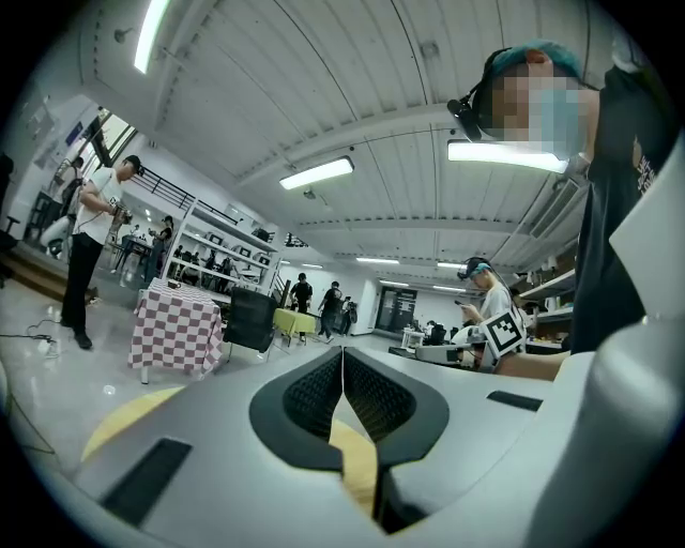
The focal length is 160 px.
- The spot at <489, 212> is how far from the camera in feet? Just the number.
= 6.9
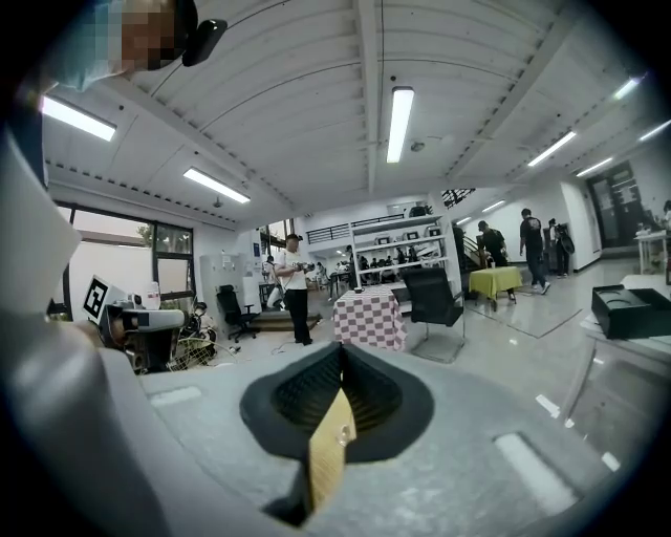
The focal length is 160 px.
- The spot at <341, 184> is how far from the camera in feet? Just the number.
= 11.0
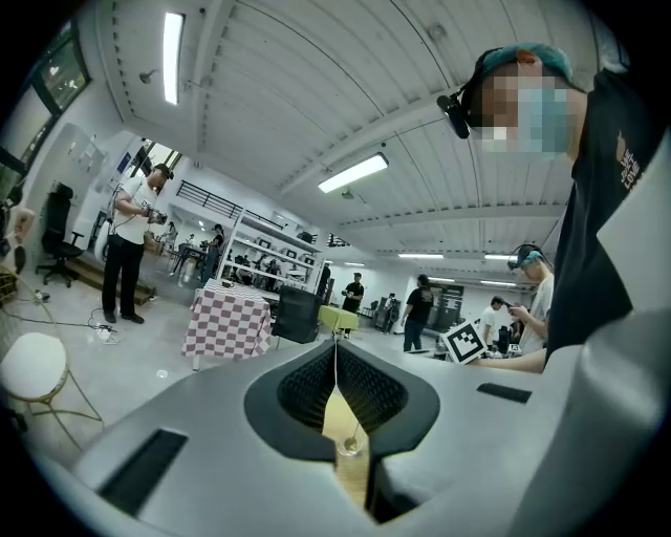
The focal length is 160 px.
- The spot at <454, 171> is how far from the camera in feet? Just the number.
= 5.7
